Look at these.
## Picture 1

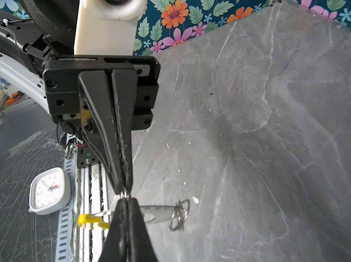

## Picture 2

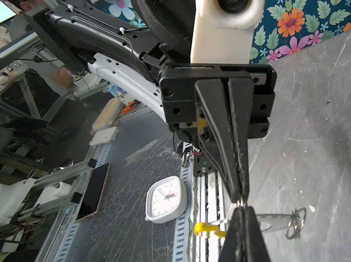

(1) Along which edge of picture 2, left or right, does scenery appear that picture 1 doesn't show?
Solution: left
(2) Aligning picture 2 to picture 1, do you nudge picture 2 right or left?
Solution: left
